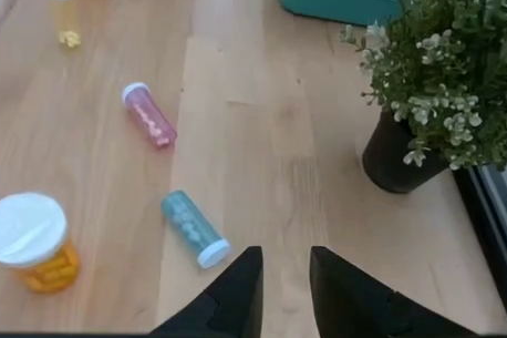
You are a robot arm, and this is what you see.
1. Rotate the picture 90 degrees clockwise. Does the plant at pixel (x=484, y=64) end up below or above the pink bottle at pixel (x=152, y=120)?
below
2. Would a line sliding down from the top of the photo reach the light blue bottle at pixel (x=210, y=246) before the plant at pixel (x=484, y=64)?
no
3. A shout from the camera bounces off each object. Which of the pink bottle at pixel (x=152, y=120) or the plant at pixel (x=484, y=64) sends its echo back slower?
the pink bottle
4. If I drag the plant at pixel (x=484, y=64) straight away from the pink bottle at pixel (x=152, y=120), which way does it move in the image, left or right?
right
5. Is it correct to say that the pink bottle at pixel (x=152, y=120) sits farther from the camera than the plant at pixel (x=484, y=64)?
yes
